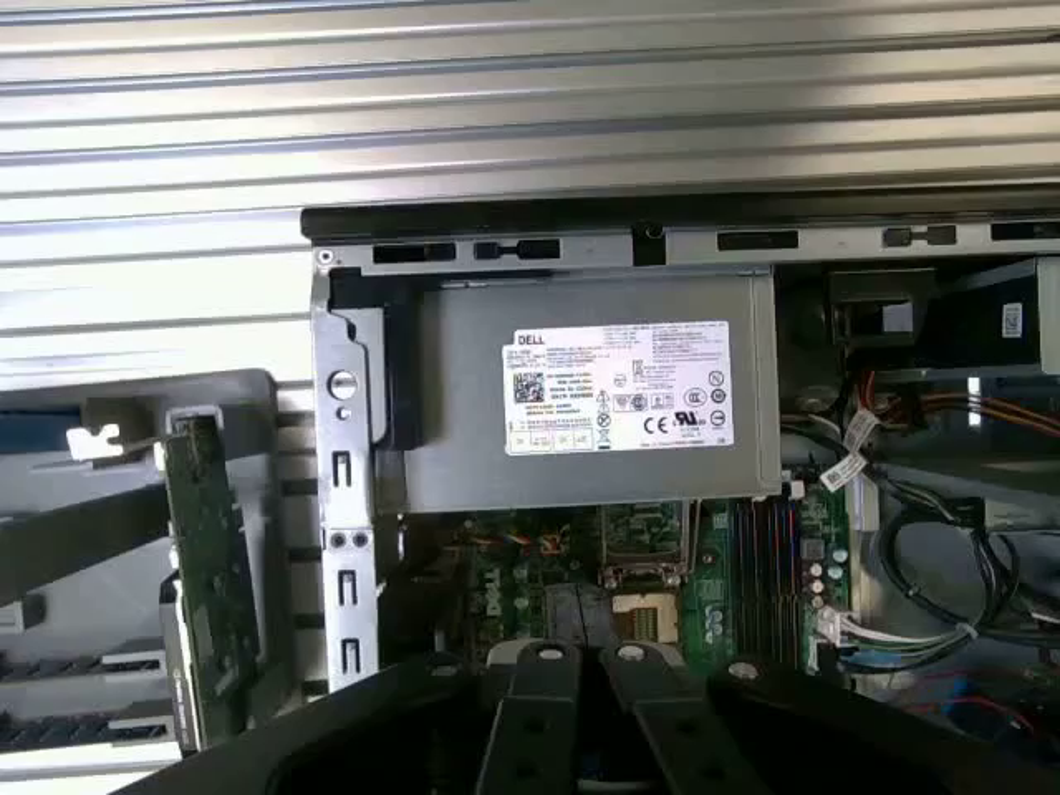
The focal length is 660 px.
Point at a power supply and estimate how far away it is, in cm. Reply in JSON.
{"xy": [580, 416], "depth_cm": 22.3}
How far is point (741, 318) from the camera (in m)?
0.223
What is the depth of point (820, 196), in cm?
21.2
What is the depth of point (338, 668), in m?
0.207
